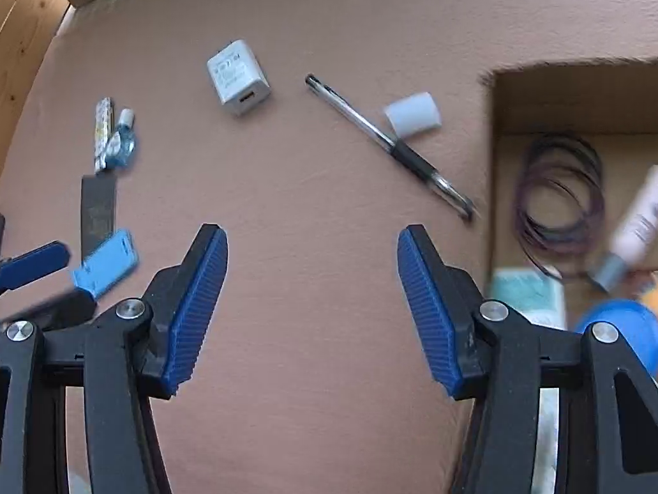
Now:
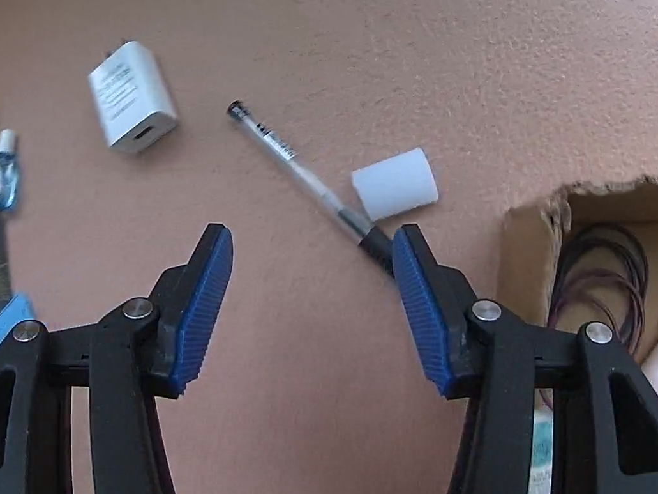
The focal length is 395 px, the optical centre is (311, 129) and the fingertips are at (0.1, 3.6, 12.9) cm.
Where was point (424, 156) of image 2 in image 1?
[430, 97]
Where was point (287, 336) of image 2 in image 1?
[341, 225]
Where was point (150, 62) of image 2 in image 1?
[251, 54]
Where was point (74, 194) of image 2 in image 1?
[184, 148]
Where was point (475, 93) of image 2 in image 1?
[463, 60]
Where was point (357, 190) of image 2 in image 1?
[389, 119]
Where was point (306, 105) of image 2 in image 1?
[356, 75]
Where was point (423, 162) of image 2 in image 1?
[430, 100]
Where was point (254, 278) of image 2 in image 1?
[318, 187]
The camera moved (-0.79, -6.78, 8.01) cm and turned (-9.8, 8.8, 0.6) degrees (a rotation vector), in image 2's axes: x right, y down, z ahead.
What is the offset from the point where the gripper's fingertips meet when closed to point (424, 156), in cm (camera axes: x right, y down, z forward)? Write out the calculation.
In image 1: (430, 97)
Lens distortion: small
Without the rotation = (430, 97) rotated by (9.8, -8.8, -0.6) degrees = (368, 29)
Disparity in y = 29 - 156 = -127 px
Pixels from centre = 29 - 129 = -100 px
Depth = (focal length · move down - pixels from centre · move ahead) / disparity = (395 · (-6.78) - (-100) · 8.01) / (-127) = (-2678.1 - (-801)) / (-127) = -1877.1 / (-127) = 14.8 cm
Right of the camera ≈ 4.4 cm
Down from the camera ≈ 1.0 cm
Offset = (right, down, depth) - fingertips = (4.4, 1.0, 14.8) - (0.1, 3.6, 12.9) = (4.3, -2.6, 1.9) cm
If I closed now, would that point be between the fingertips? no
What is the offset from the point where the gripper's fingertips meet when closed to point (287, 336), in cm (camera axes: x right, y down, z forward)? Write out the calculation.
In image 1: (341, 225)
Lens distortion: too large to triangulate
Estimated depth ≈ 14.5 cm
Right of the camera ≈ -1.0 cm
Down from the camera ≈ 8.5 cm
Offset = (right, down, depth) - fingertips = (-1.0, 8.5, 14.5) - (0.1, 3.6, 12.9) = (-1.1, 4.9, 1.6) cm
If I closed now, would that point be between the fingertips? no
